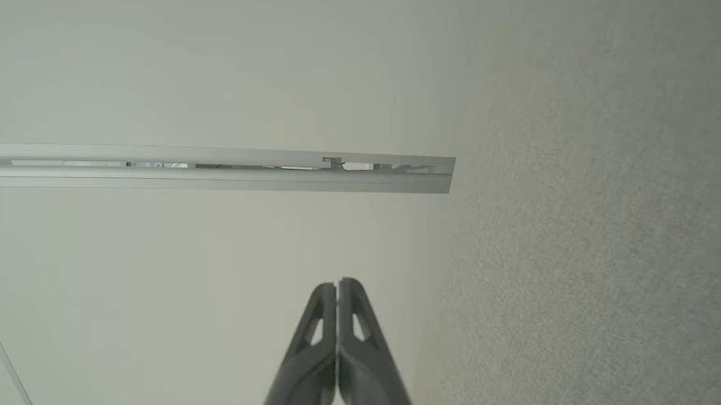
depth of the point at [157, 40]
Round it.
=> 64 centimeters
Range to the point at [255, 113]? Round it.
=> 68 centimeters
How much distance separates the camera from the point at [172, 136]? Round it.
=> 68 centimeters
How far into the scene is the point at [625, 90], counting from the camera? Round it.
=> 21 centimeters
